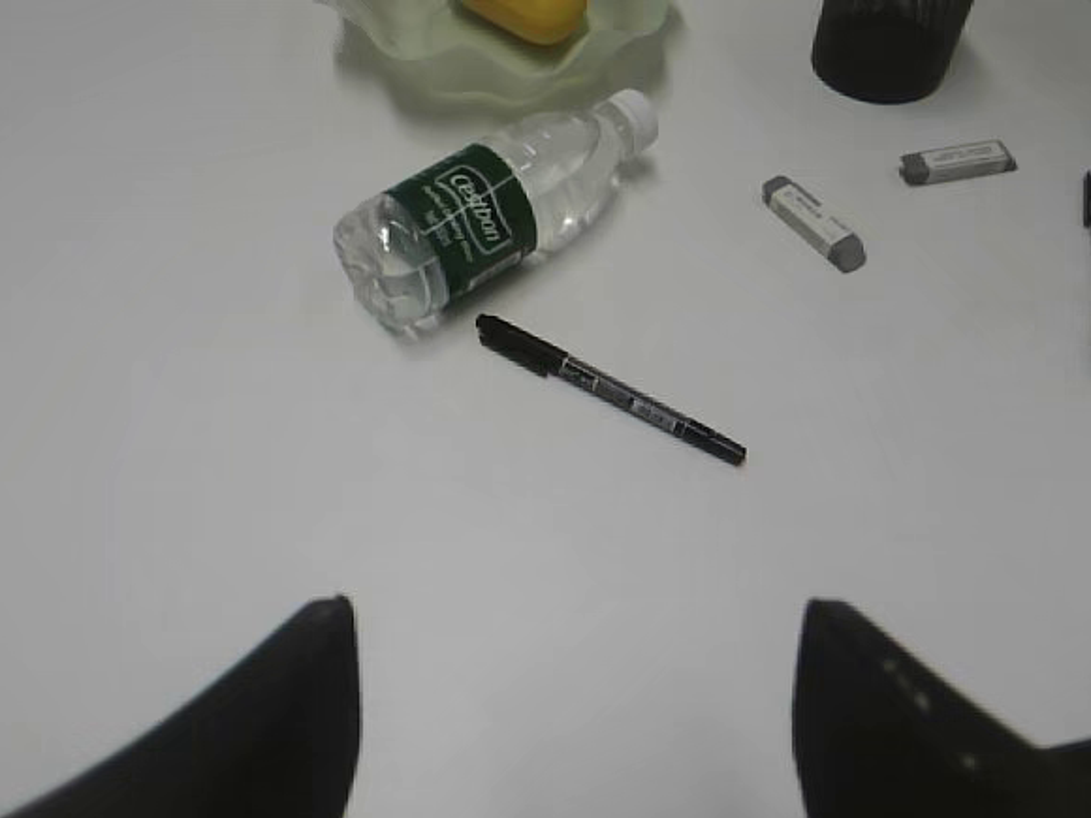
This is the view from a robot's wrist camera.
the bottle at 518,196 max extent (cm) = 17.6
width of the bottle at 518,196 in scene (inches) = 2.2
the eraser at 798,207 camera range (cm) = 47.4
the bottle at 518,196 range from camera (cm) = 42.7
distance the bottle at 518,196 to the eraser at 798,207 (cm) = 14.9
